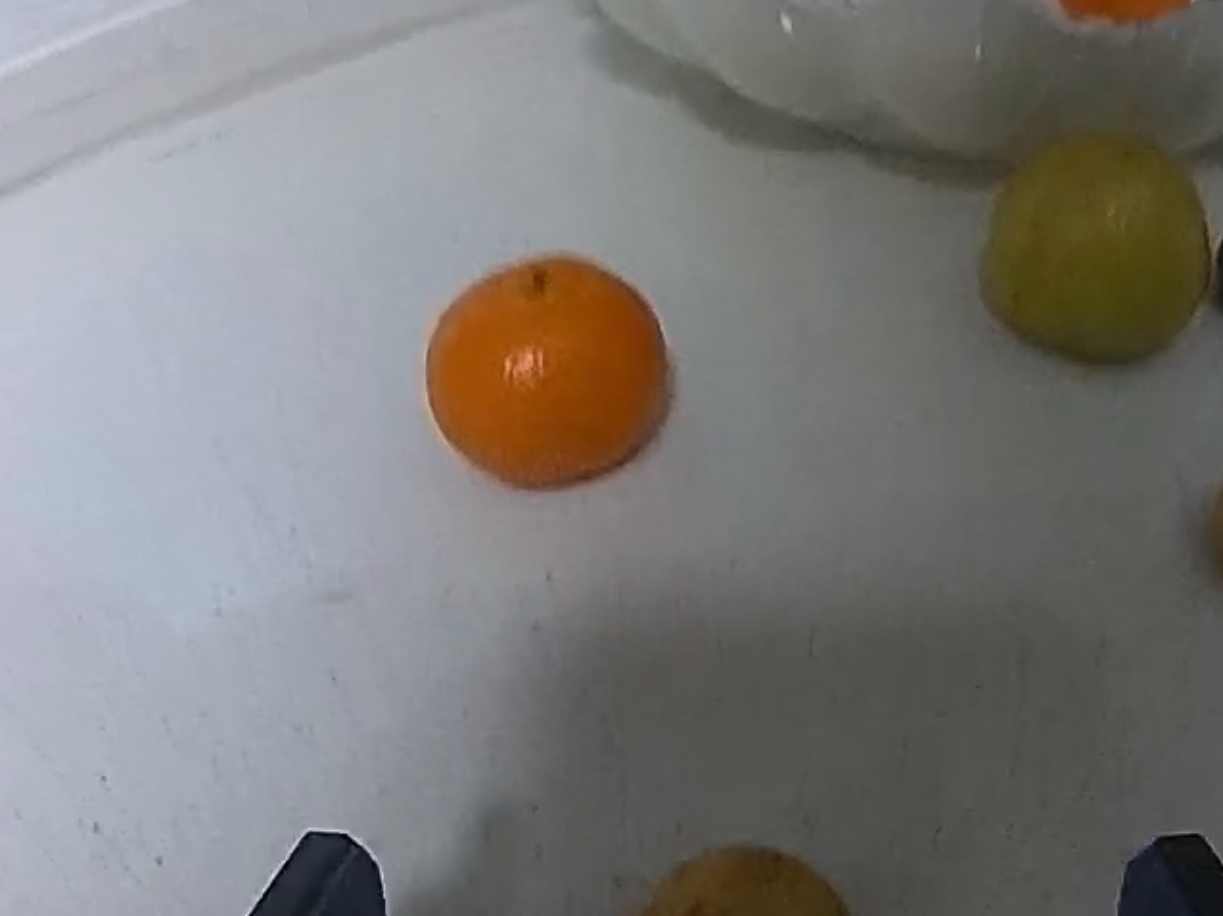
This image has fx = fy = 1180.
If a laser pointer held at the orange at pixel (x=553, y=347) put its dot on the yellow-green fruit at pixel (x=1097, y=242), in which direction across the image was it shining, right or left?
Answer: Right
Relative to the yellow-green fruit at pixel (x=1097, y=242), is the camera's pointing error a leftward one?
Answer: Yes
